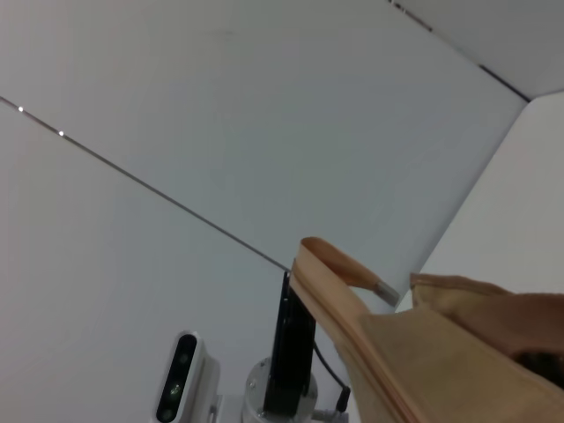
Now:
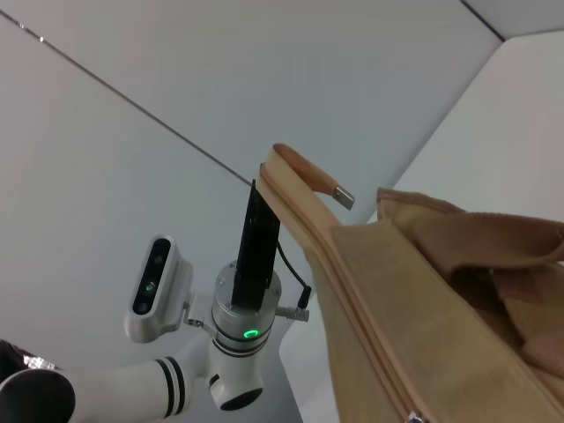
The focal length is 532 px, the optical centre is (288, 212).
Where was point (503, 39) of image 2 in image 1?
[528, 99]
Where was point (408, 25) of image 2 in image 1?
[427, 94]
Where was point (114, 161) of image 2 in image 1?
[137, 246]
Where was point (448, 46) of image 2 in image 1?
[470, 111]
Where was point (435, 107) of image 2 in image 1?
[463, 172]
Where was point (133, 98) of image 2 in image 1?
[155, 182]
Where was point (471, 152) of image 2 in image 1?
[506, 217]
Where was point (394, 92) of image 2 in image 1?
[418, 159]
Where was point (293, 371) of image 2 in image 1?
out of view
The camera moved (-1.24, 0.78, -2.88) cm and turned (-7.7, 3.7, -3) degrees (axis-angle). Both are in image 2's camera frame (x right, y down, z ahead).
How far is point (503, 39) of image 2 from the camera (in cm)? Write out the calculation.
In image 1: (528, 99)
Lens distortion: small
Without the rotation = (528, 99) rotated by (7.7, -3.7, 3) degrees = (503, 38)
Disparity in y = 38 - 39 = -1 px, too small to triangulate
Depth by eye ~ 80.8 cm
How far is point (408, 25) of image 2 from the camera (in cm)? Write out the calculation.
In image 1: (427, 94)
Lens distortion: small
Without the rotation = (427, 94) rotated by (7.7, -3.7, 3) degrees = (403, 26)
Disparity in x = 403 - 408 = -5 px, too small to triangulate
Depth by eye ~ 79.7 cm
